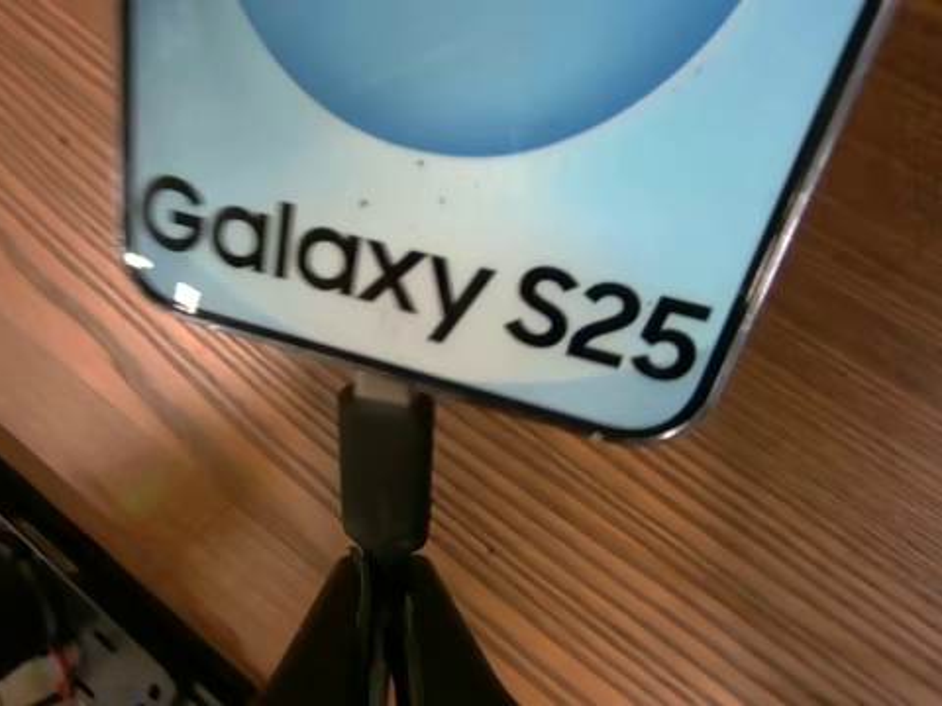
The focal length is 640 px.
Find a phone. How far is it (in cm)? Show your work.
Pixel: (464, 193)
Opposite edges: (124, 219), (797, 219)
Apparent span = 797 - 124 = 673 px
Real span ≈ 7.1 cm
Depth = focal length × real span / apparent span = 640 × 7.1 / 673 = 6.8 cm
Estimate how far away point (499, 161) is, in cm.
6.2
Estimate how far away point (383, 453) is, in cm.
8.5
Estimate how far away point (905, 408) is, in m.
0.18
